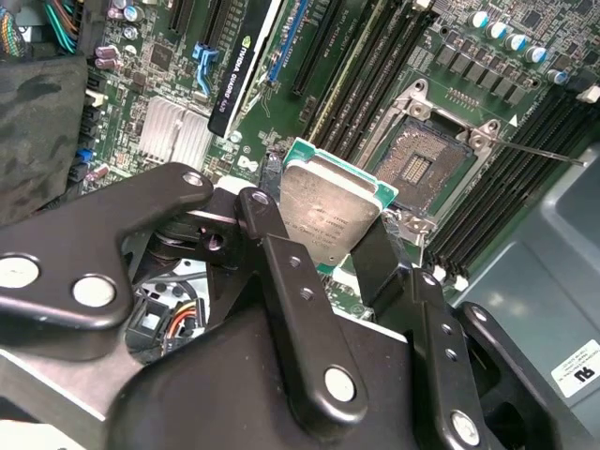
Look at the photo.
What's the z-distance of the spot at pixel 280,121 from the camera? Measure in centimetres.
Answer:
24.8
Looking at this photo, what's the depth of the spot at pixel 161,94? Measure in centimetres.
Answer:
24.4
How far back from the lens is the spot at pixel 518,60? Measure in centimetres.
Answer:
21.9
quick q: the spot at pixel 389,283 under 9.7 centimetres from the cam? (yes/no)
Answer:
No
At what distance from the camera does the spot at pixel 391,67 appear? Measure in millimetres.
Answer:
224
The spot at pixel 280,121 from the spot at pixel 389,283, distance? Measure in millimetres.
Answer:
158
